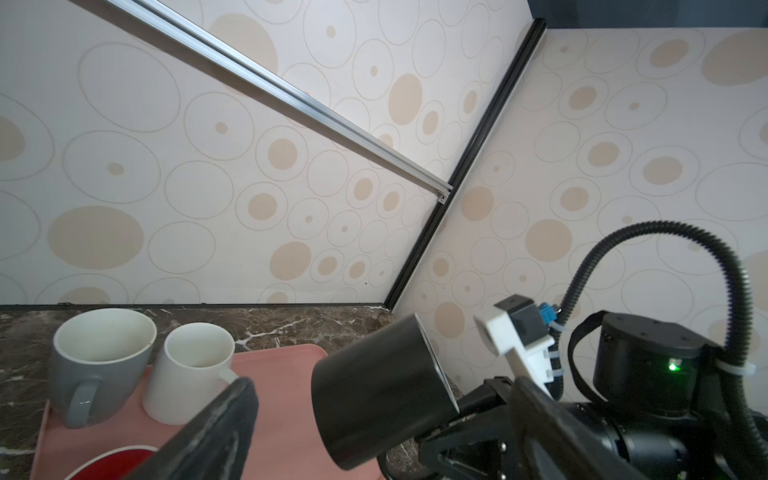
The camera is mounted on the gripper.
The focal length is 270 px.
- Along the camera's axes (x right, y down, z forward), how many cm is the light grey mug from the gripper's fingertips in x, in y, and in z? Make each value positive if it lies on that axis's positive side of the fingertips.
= (-32.6, 6.2, 22.0)
